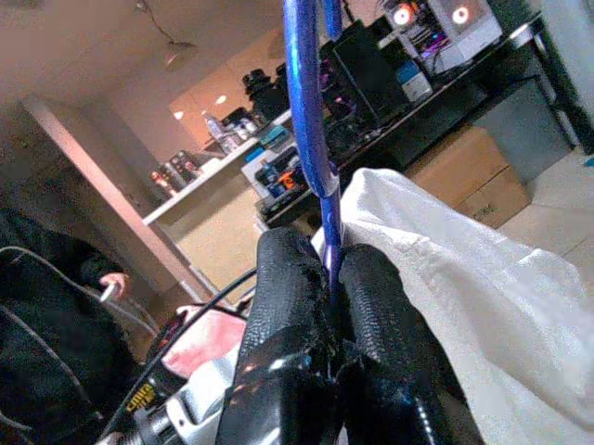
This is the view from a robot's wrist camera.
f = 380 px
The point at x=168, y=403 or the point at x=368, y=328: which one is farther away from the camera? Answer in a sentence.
Ranking the point at x=168, y=403 and the point at x=368, y=328 by depth, the farther comes out as the point at x=168, y=403.
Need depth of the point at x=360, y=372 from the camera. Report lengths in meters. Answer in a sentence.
Along the camera's viewing axis, the point at x=360, y=372 is 0.062 m out.
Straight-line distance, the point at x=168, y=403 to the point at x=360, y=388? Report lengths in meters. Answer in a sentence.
Going straight from the point at x=168, y=403 to the point at x=360, y=388 covers 0.292 m.
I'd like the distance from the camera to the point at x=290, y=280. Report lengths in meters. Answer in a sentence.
By my estimate, the point at x=290, y=280 is 0.070 m from the camera.
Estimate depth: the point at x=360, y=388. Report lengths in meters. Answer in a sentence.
The distance from the camera to the point at x=360, y=388 is 0.061 m.
